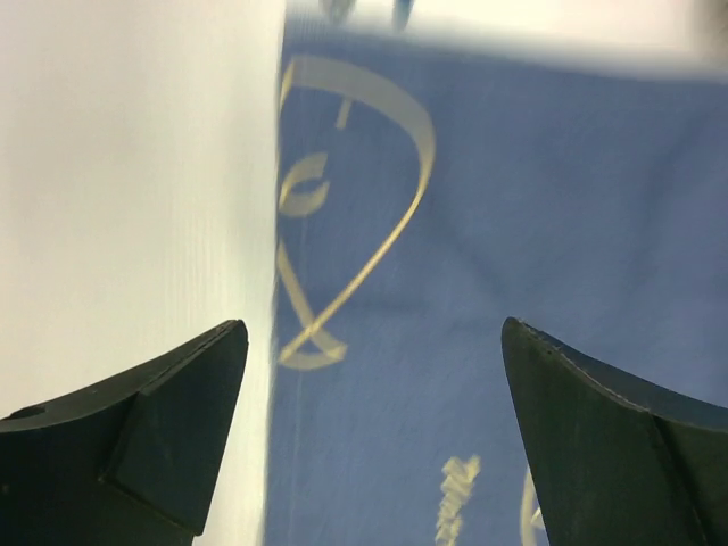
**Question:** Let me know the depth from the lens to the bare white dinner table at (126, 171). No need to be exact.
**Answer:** 0.31 m.

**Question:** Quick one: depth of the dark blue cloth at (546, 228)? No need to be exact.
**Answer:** 0.33 m.

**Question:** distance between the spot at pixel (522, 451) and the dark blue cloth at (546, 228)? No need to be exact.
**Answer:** 0.17 m.

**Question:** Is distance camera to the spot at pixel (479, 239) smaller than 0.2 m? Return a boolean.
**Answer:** False

